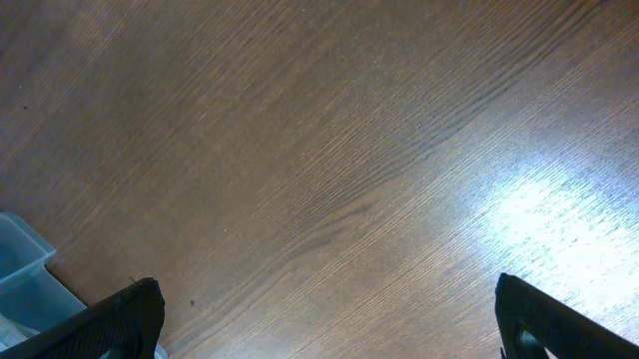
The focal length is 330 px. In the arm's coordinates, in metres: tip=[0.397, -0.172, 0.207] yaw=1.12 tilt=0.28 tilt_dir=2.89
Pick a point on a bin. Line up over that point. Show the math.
Bin: pixel (20, 269)
Where the gripper would land: (330, 179)
Offset right in the picture ≈ -0.316 m
Offset up in the picture ≈ -0.096 m
Picture right, in the arm's axes = (cos(yaw), sin(yaw)) = (cos(1.12), sin(1.12)) = (0.436, 0.900)
Picture up, in the arm's axes = (-sin(yaw), cos(yaw)) = (-0.900, 0.436)
Move = offset right · picture right + offset up · picture up = -0.316 · (0.436, 0.900) + (-0.096) · (-0.900, 0.436) = (-0.051, -0.326) m
Target = tip + move = (0.397, -0.172) + (-0.051, -0.326) = (0.346, -0.498) m
Distance to move = √((-0.051)² + (-0.326)²) = 0.330 m
Lined up before moving (within 0.02 m)? 0.330 ≥ 0.02, so no
